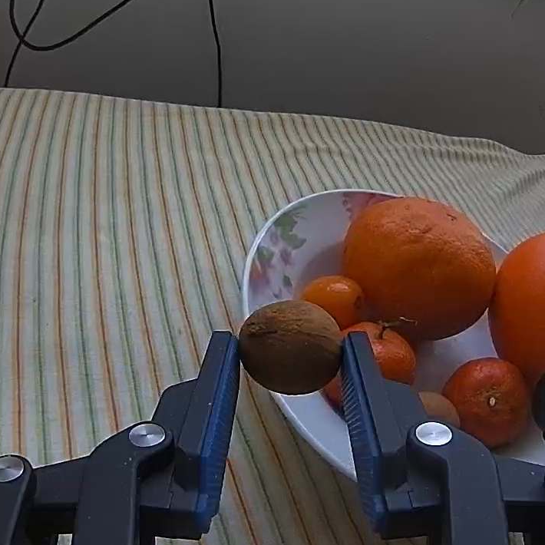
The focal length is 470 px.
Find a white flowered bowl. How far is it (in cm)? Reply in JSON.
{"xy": [297, 246], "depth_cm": 21.9}
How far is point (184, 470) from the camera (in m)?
0.072
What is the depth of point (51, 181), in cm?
22.8
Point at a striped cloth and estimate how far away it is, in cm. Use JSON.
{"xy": [20, 259], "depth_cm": 19.0}
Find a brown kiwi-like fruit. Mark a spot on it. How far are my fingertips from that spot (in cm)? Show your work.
Where the fingertips would meet: at (289, 346), depth ≈ 13.1 cm
Brown kiwi-like fruit: at (289, 339), depth ≈ 11.1 cm
Forward = object depth - fingertip depth = 11.1 - 13.1 = -2.0 cm
Right of the fingertips ≈ 0.0 cm
Down from the fingertips ≈ -0.7 cm
Total distance = √(forward² + right² + down²) = √((-2.0)² + 0.0² + (-0.7)²) = 2.1 cm
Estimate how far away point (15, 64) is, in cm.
37.2
